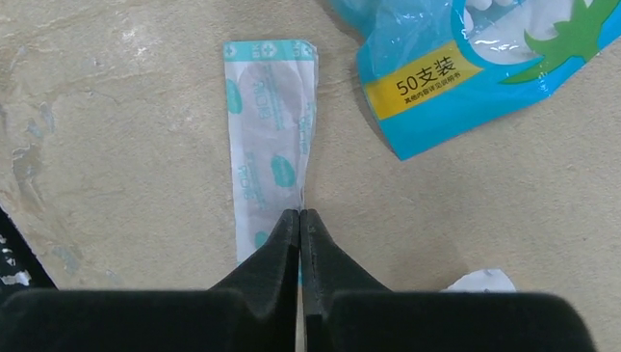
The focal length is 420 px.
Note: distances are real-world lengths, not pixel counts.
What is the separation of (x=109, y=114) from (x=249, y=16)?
6.3cm

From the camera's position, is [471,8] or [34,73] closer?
[471,8]

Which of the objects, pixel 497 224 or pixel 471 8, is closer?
pixel 471 8

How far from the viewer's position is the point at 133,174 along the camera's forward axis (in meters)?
0.155

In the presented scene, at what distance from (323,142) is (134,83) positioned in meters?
0.071

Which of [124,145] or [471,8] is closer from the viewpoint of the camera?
[471,8]

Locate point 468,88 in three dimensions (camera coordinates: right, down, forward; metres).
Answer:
(0.048, -0.027, 0.129)

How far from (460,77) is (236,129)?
76 mm

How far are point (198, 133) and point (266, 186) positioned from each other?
31 mm

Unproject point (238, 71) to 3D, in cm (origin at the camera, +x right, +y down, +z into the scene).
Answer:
(-2.5, -3.6, 14.5)

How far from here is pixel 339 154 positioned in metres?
0.148

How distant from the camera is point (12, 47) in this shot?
5.91 inches

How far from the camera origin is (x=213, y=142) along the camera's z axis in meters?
0.151

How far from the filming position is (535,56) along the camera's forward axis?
0.411ft

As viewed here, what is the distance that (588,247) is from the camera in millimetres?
148

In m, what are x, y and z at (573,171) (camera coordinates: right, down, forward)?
(0.090, -0.002, 0.144)

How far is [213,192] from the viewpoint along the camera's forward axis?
0.154m

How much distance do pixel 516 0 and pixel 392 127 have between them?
51 mm

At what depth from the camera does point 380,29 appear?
0.125 m

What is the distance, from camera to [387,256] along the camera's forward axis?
154 mm

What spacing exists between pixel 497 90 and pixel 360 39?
4.7 cm
